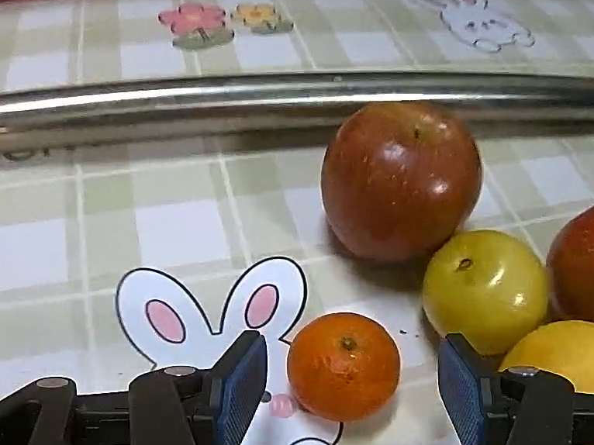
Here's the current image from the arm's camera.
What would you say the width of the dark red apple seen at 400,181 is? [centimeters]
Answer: 6.2 centimeters.
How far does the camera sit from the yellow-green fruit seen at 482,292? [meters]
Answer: 0.196 meters.
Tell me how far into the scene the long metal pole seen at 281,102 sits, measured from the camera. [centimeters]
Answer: 26.2 centimeters.
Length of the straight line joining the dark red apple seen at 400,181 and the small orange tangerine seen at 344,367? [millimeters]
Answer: 69 millimeters.
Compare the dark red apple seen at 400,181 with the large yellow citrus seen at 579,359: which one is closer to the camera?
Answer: The large yellow citrus.
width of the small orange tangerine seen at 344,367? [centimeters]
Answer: 3.8 centimeters.
